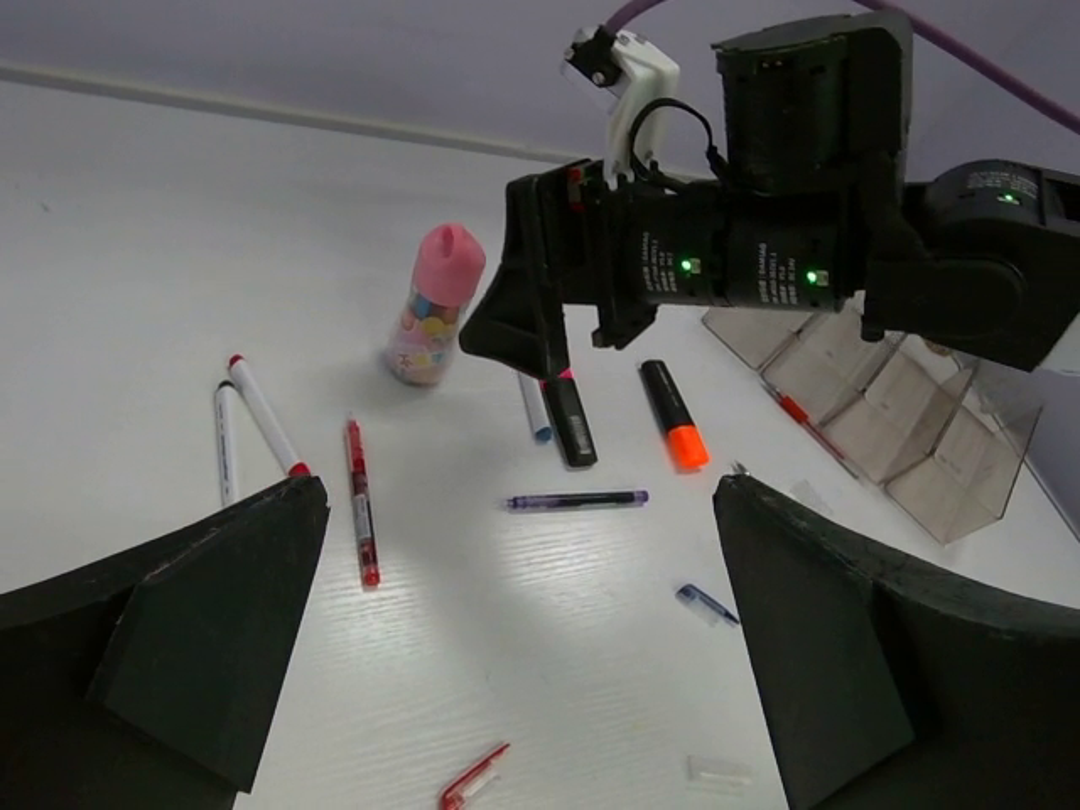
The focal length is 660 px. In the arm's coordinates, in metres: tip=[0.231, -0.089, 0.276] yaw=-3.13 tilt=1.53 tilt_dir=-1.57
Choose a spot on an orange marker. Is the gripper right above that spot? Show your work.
Orange marker: at (687, 448)
Going straight down, the gripper lands at: (359, 727)
Offset right in the picture ~ 0.226 m
Offset up in the picture ~ 0.223 m
Picture right, in the arm's axes = (cos(yaw), sin(yaw)) = (cos(-3.13), sin(-3.13)) = (-1.000, -0.012)
Picture up, in the arm's axes = (-sin(yaw), cos(yaw)) = (0.012, -1.000)
Move = offset right * picture right + offset up * picture up = 0.226 * (-1.000, -0.012) + 0.223 * (0.012, -1.000) = (-0.223, -0.226) m
Goal = tip + move = (0.231, -0.089) + (-0.223, -0.226) = (0.008, -0.315) m
Distance to move = sqrt((-0.223)**2 + (-0.226)**2) = 0.317 m
Lined up (within 0.02 m)? 0.317 >= 0.02, so no
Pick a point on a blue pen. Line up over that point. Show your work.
Blue pen: at (687, 594)
Going straight down, the gripper lands at: (359, 727)
Offset right in the picture ~ 0.216 m
Offset up in the picture ~ 0.103 m
Picture right, in the arm's axes = (cos(yaw), sin(yaw)) = (cos(-3.13), sin(-3.13)) = (-1.000, -0.012)
Picture up, in the arm's axes = (-sin(yaw), cos(yaw)) = (0.012, -1.000)
Move = offset right * picture right + offset up * picture up = 0.216 * (-1.000, -0.012) + 0.103 * (0.012, -1.000) = (-0.215, -0.106) m
Goal = tip + move = (0.231, -0.089) + (-0.215, -0.106) = (0.016, -0.195) m
Distance to move = sqrt((-0.215)**2 + (-0.106)**2) = 0.240 m
Lined up to begin with (within 0.02 m)? 0.240 >= 0.02, so no
